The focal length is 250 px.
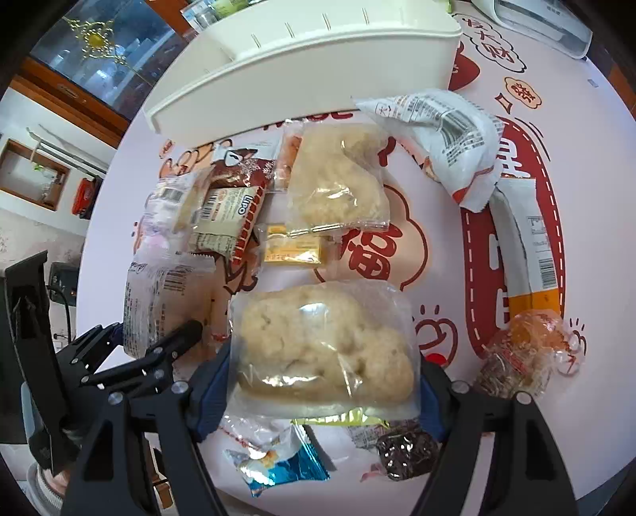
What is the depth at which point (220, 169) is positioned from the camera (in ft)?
0.65

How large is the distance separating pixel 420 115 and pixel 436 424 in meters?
0.15

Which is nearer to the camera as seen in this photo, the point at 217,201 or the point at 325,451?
the point at 325,451

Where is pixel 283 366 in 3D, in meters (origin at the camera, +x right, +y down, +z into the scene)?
(-0.014, 0.037, 0.092)

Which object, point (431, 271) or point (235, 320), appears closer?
point (235, 320)

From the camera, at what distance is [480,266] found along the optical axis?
138 mm

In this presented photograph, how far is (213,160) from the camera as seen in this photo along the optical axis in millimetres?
209

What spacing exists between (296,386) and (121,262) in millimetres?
324

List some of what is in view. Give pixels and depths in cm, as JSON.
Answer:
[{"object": "pale puffed-snack bag", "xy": [324, 345], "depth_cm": 9.3}]

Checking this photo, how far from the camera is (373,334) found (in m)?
0.10

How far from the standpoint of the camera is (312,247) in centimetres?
15.6

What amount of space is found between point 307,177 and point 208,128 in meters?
0.15

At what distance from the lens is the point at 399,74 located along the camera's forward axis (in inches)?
5.17

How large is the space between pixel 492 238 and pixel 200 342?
9.23 inches

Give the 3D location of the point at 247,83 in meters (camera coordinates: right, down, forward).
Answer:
(-0.059, -0.156, 0.147)

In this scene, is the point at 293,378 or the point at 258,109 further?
the point at 258,109

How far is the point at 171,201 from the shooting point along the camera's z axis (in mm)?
180

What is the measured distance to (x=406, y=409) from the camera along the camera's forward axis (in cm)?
8.2
